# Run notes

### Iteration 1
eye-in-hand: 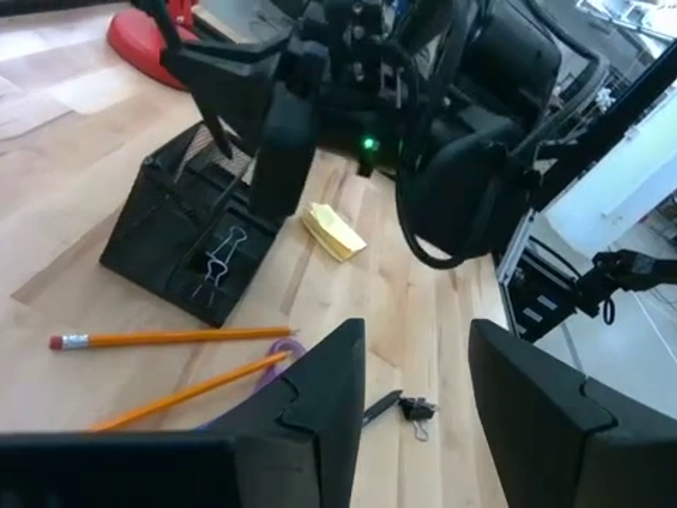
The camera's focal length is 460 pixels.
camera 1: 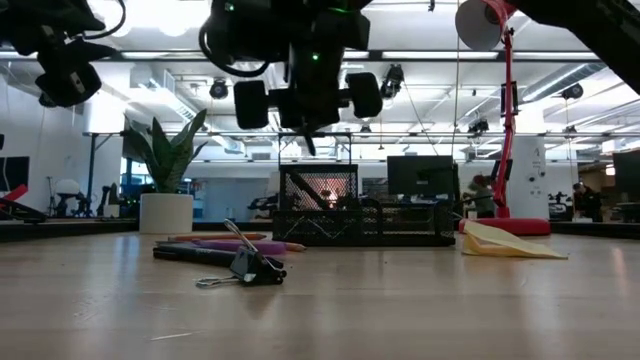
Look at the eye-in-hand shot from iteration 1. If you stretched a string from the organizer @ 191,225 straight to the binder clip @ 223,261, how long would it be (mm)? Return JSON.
{"value_mm": 38}
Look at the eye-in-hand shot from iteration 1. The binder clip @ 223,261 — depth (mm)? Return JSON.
{"value_mm": 382}

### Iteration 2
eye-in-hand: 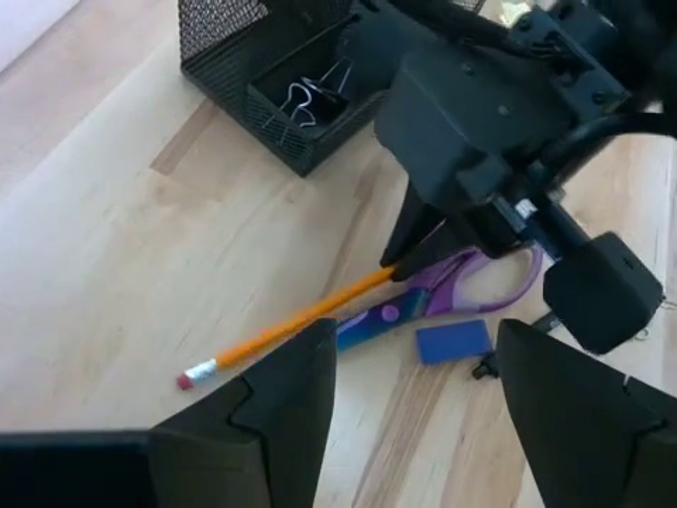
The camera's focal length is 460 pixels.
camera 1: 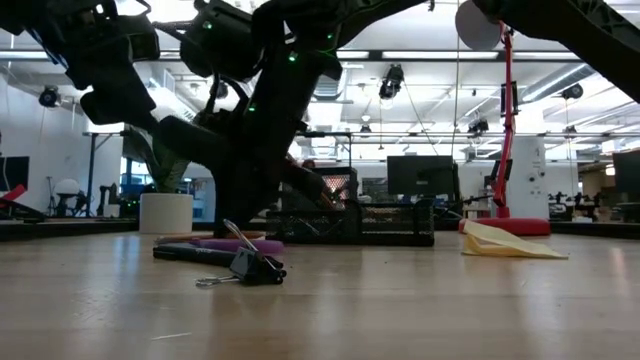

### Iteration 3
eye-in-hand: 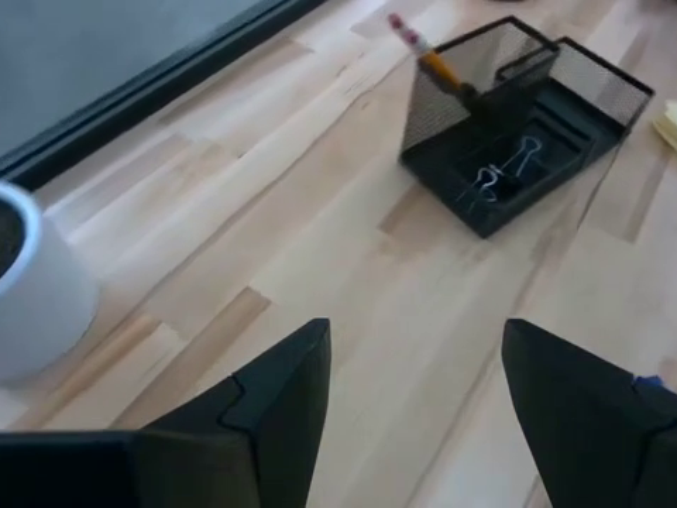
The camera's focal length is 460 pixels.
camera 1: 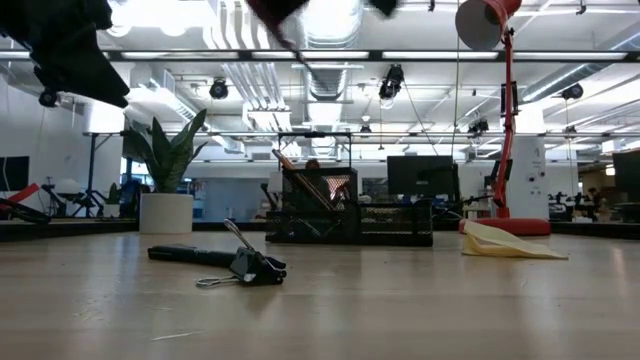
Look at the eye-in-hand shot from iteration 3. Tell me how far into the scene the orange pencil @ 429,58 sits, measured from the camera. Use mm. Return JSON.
{"value_mm": 312}
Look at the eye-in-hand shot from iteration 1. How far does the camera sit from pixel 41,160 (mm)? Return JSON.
{"value_mm": 363}
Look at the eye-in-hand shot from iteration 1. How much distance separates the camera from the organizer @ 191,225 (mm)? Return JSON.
{"value_mm": 374}
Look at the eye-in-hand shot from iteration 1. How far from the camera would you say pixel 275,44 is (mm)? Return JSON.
{"value_mm": 241}
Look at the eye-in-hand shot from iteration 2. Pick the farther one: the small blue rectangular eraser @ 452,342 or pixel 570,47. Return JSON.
{"value": "small blue rectangular eraser @ 452,342"}
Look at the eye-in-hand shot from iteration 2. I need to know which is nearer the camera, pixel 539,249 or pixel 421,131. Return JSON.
{"value": "pixel 421,131"}
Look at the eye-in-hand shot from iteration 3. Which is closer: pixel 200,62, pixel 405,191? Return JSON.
{"value": "pixel 405,191"}
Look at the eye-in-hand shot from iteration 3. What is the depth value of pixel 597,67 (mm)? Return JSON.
{"value_mm": 462}
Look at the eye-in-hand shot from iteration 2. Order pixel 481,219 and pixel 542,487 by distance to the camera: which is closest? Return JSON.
{"value": "pixel 542,487"}
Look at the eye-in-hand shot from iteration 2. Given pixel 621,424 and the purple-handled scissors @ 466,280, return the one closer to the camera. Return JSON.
{"value": "pixel 621,424"}
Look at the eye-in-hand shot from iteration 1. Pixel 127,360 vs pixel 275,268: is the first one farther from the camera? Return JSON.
{"value": false}
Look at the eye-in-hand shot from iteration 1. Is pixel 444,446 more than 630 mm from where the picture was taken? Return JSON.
{"value": false}
